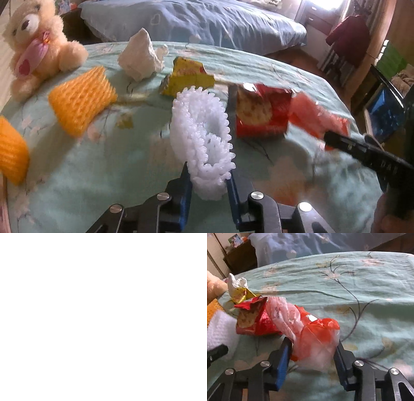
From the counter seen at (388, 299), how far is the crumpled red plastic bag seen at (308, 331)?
About 0.125 m.

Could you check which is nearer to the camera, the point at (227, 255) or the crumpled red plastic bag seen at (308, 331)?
The crumpled red plastic bag seen at (308, 331).

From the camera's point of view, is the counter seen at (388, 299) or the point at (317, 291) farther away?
The point at (317, 291).

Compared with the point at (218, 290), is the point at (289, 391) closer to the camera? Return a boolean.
True

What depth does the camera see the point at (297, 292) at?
About 0.224 m.

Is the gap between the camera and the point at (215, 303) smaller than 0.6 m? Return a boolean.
True

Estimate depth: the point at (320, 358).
About 0.099 m.

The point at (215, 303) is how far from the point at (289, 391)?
About 0.289 m.

